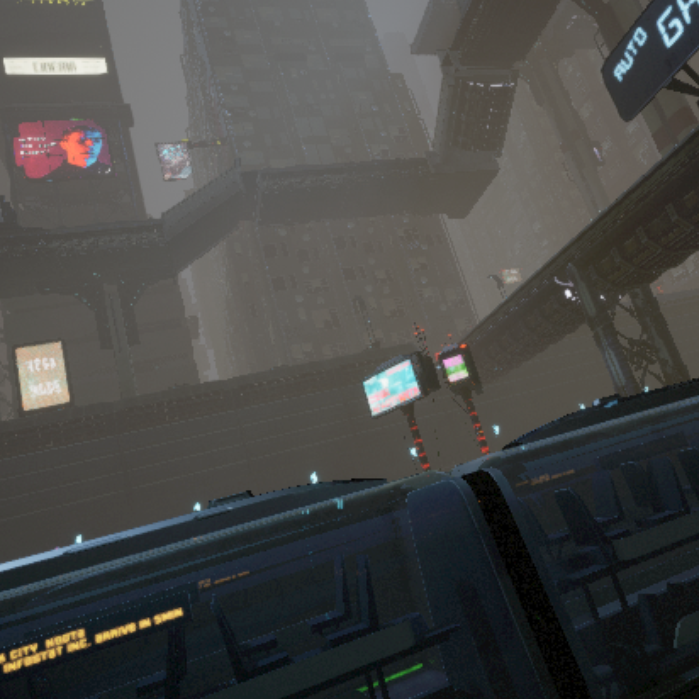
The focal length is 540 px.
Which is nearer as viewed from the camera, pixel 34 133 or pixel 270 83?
pixel 34 133

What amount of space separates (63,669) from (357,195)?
32.5 metres

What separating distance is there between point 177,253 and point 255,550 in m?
19.4

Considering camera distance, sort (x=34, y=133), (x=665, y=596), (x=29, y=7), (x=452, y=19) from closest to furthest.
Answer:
1. (x=665, y=596)
2. (x=34, y=133)
3. (x=452, y=19)
4. (x=29, y=7)

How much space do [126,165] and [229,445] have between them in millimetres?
26784

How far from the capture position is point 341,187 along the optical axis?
1503 inches

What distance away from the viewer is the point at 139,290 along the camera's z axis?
35.1 meters

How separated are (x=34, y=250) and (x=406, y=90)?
40199mm

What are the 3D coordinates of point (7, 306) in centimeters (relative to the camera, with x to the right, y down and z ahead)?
(-2447, -303, 4042)

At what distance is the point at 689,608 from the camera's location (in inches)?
300

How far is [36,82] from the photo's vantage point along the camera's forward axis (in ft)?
154

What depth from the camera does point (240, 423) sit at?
30032 millimetres

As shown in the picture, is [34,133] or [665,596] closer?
[665,596]

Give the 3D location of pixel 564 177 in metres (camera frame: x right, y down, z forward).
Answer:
(30.69, -24.42, 76.92)

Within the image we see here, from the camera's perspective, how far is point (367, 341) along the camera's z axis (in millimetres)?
44033

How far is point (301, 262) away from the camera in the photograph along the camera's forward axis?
4704 cm

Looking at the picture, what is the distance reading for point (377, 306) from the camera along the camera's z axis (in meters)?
45.3

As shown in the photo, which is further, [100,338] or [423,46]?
[423,46]

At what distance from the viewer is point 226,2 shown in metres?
55.1

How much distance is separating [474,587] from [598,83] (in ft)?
256

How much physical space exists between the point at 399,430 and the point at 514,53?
2484 centimetres

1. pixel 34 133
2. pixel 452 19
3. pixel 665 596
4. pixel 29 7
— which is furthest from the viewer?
pixel 29 7

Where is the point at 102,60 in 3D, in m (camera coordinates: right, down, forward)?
(-20.80, -24.42, 48.08)
